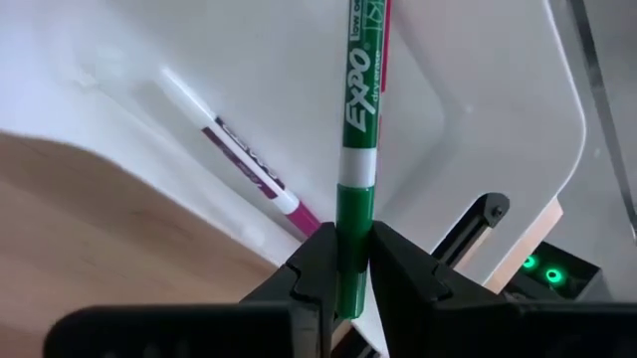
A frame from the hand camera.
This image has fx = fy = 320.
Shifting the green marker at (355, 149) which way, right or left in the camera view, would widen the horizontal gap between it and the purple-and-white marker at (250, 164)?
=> Right
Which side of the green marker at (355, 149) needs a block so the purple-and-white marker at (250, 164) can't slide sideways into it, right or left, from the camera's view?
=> Left
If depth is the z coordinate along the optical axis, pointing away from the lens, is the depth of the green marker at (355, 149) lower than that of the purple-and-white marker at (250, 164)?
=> Yes
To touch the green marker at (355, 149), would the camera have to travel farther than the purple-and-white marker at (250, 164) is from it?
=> No
